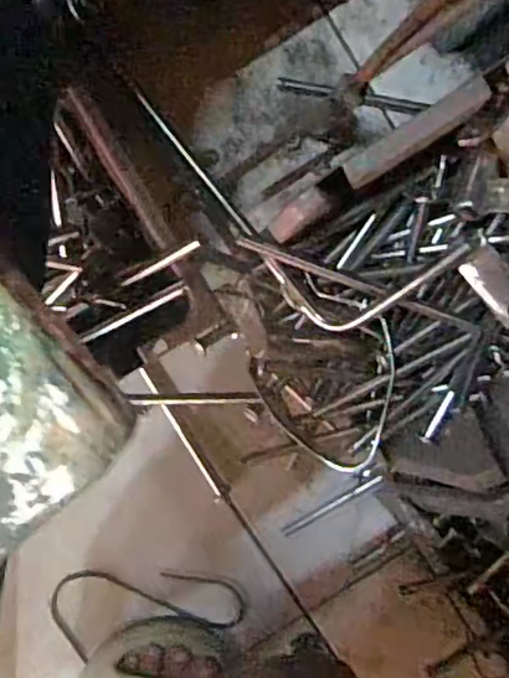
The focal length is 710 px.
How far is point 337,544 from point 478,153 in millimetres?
377

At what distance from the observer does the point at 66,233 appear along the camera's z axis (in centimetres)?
50.6

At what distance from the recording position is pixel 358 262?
20.60 inches

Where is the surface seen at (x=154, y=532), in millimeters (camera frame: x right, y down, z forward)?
(-93, 180, 652)

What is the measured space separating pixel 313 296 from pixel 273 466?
0.209 meters

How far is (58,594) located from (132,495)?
0.118m

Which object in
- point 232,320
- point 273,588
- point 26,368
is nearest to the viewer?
point 26,368

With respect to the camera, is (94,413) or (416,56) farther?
(416,56)

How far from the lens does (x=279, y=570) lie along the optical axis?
67.0 cm

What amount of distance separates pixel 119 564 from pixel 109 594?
0.031 metres

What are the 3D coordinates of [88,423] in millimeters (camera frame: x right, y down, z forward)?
(-28, 14, 118)

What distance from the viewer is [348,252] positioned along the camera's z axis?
0.521 metres

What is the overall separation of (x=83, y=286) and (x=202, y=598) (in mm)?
345

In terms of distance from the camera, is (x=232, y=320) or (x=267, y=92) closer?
(x=232, y=320)

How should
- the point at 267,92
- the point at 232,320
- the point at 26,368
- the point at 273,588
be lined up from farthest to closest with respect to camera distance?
the point at 273,588 → the point at 267,92 → the point at 232,320 → the point at 26,368

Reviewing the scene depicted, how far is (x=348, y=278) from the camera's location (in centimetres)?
48.4

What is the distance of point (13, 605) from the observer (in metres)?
0.654

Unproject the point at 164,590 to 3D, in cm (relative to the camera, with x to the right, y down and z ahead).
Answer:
(-8.4, 23.5, 65.7)

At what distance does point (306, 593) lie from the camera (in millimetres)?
673

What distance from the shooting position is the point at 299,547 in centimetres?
66.8

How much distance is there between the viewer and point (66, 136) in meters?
0.496

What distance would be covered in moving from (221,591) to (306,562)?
0.084 m

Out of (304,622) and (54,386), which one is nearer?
(54,386)
